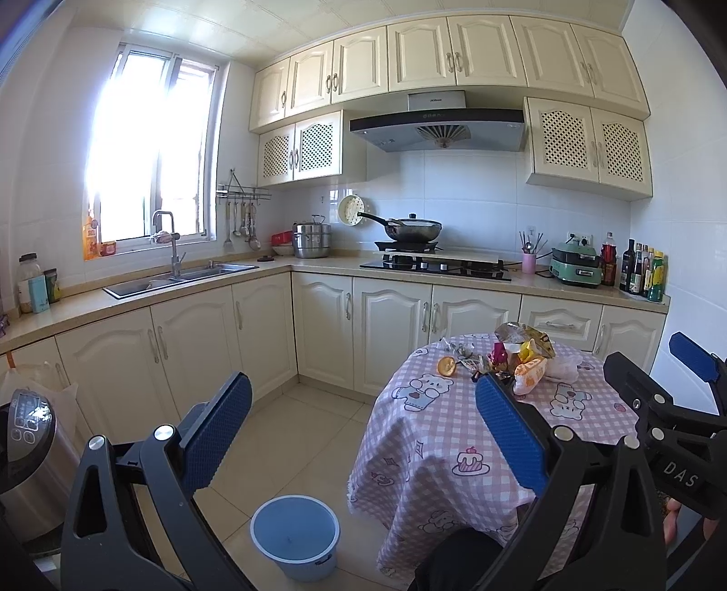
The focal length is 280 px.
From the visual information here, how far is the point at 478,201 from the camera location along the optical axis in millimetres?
1571

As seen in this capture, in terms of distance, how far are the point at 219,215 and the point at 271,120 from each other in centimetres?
76.3

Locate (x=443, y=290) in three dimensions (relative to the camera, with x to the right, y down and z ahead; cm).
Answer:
(35.7, -2.4, 122.6)

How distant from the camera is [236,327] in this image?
4.145 ft

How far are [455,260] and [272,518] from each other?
4.279 ft

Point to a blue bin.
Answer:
(296, 537)

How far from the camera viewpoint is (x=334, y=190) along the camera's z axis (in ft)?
6.560

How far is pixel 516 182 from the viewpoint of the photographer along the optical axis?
1.433 meters

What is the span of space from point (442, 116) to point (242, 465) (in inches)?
73.52

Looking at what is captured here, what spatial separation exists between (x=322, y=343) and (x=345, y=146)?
4.001 ft

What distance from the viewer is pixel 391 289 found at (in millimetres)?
1340

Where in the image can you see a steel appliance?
(27, 437)

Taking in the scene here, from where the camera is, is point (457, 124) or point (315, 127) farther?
point (315, 127)

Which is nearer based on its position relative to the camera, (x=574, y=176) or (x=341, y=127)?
(x=574, y=176)

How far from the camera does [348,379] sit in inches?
62.48

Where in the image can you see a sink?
[182, 277]

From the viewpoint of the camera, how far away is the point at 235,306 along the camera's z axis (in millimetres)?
1243

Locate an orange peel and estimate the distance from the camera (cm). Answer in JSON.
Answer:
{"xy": [446, 366], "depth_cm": 55.4}

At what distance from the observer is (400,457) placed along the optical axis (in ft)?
1.536

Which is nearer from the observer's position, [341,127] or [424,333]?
[424,333]

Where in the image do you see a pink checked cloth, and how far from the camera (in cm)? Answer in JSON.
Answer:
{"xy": [455, 437], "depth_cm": 36.7}

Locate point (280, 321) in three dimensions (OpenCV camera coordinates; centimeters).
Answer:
(-47.1, 14.6, 155.5)
